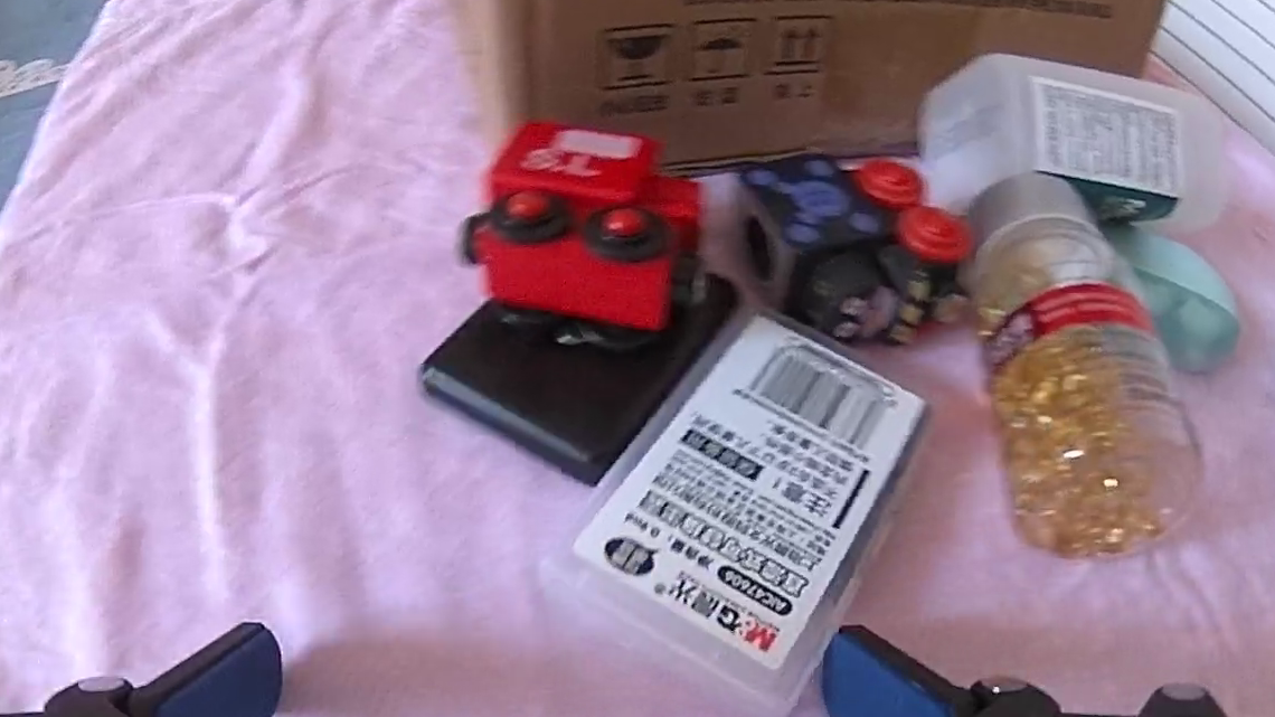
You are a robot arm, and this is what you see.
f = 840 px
Which side of the red toy would I tap, left or right as seen in the image, to move it closer to the black cube at (851, 248)?
Left.
Told to pick the object farther right in the photo, which should the robot choose: the red toy or the black cube at (851, 248)?
The black cube.
